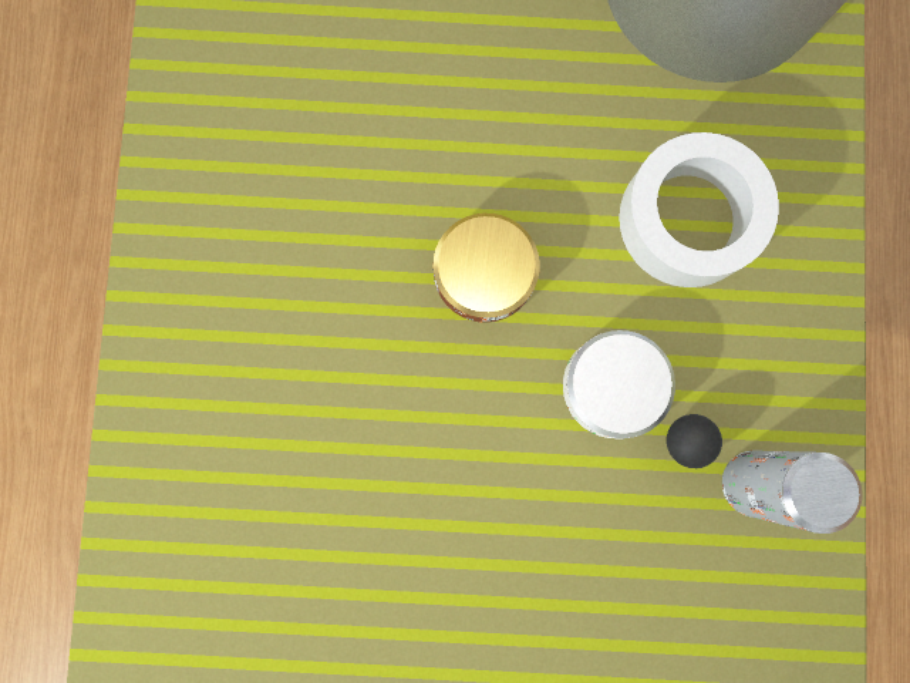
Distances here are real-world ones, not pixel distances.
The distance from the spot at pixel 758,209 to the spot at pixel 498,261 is 208 millimeters.
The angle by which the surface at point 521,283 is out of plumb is 89 deg.
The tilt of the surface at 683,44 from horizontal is 89 deg.
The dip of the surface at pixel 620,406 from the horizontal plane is 0 deg.
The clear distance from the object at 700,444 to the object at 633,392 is 10 millimeters.
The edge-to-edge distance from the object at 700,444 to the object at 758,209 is 106 millimeters.
